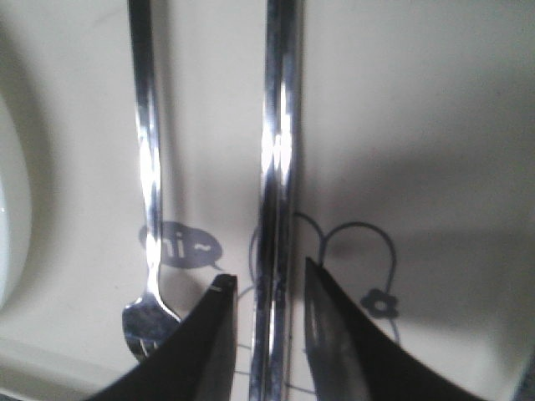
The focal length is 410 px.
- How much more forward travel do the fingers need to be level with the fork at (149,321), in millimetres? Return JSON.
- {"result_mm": 22}
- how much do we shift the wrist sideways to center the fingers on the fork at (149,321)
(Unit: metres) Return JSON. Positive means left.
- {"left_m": 0.044}
